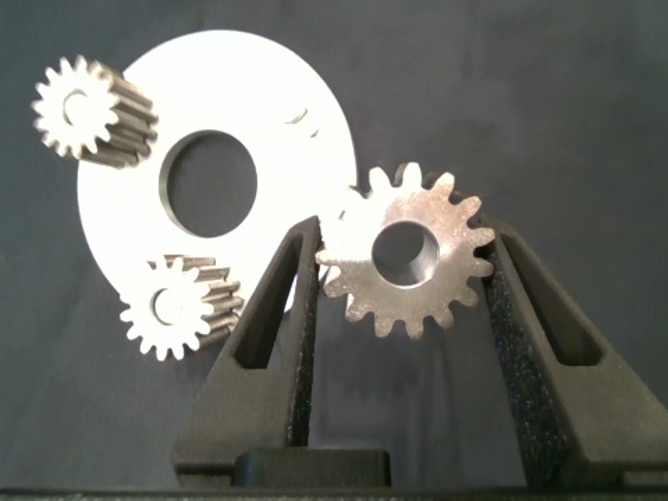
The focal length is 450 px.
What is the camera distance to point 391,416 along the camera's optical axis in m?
0.197

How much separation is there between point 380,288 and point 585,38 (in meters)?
0.153

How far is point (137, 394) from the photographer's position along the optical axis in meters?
0.227

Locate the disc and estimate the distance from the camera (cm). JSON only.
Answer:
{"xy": [280, 139], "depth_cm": 20.0}

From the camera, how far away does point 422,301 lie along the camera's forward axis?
10.4 cm

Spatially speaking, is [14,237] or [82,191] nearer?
[82,191]

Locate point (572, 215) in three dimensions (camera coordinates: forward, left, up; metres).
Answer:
(0.180, -0.098, 0.015)

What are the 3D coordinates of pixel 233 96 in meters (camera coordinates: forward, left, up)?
(0.204, 0.045, 0.069)

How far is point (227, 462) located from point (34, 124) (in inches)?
9.64

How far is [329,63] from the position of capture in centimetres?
20.5

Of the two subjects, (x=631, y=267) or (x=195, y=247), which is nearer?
(x=631, y=267)

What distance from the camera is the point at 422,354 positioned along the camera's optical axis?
0.194 metres

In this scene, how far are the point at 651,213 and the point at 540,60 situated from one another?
3.03 inches

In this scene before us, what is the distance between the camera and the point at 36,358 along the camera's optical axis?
240 mm

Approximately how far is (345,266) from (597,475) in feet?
0.202

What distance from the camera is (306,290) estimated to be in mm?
93

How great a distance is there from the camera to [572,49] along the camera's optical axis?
0.592 ft
